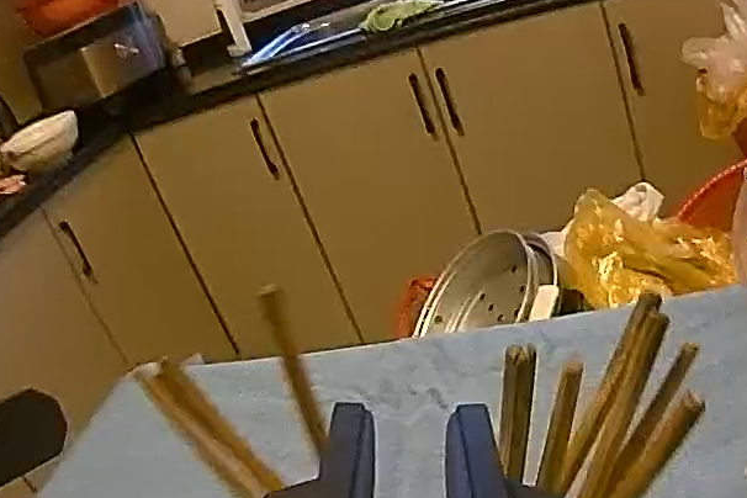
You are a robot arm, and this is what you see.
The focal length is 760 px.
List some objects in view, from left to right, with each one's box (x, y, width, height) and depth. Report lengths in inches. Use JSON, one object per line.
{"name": "white bowl", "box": [1, 111, 77, 62], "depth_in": 56.9}
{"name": "metal colander", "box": [413, 231, 145, 106], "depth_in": 38.4}

